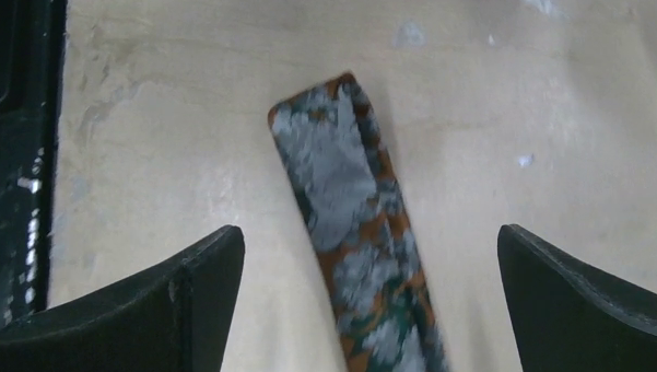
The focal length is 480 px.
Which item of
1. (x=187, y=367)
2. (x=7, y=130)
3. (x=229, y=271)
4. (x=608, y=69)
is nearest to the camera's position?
(x=187, y=367)

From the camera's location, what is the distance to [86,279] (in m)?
0.23

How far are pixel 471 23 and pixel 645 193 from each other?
0.382 ft

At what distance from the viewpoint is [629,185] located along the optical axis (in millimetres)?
204

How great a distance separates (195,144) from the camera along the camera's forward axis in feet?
0.78

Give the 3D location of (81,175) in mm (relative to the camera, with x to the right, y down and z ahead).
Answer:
(-119, -5, 243)

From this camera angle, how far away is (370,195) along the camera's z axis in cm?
19.0

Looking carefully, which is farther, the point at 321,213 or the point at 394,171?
the point at 394,171

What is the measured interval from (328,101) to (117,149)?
0.12 metres

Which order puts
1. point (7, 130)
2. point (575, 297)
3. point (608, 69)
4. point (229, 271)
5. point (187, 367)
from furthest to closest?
point (7, 130), point (608, 69), point (229, 271), point (187, 367), point (575, 297)

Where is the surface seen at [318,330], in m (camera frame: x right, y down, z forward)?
(-0.004, 0.063, 0.209)

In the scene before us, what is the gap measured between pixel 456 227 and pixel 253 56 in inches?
5.21

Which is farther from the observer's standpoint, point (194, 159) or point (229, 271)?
point (194, 159)

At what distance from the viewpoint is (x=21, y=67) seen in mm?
254

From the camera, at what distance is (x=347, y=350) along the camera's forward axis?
0.631 ft

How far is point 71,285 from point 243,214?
0.09 metres

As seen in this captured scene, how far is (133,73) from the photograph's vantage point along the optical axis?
253 millimetres

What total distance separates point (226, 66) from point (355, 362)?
0.16m

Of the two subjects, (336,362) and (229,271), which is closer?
(229,271)

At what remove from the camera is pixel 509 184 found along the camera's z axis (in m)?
0.21

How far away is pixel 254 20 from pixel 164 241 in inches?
4.72

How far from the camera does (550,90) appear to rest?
0.22 meters

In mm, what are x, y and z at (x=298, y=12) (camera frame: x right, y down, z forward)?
(-15, -90, 248)
